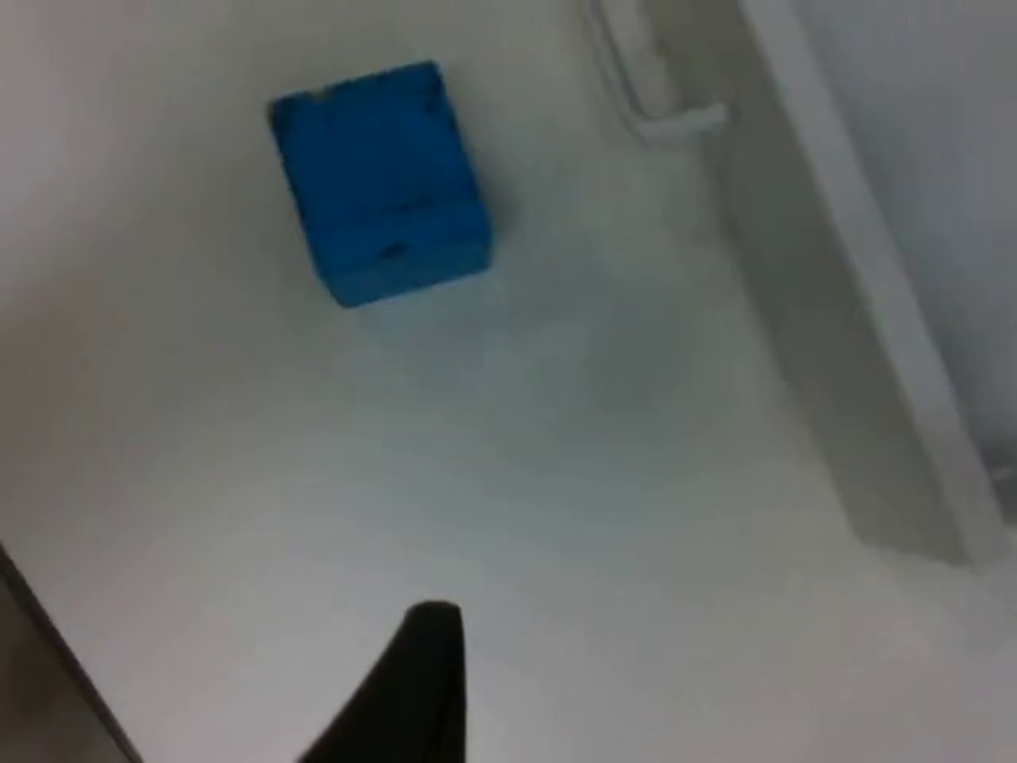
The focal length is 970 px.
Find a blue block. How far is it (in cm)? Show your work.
Pixel: (378, 178)
Edge pixels: (353, 80), (416, 290)
Size in the image = √((416 − 353)² + (290 − 80)²) = 219 px
Actual size ≈ 6.5 cm
Depth = focal length × actual size ÷ size in the image = 970 × 6.5 ÷ 219 = 28.8 cm
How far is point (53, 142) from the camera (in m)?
0.31
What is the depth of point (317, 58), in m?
0.32
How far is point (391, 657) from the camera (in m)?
0.10
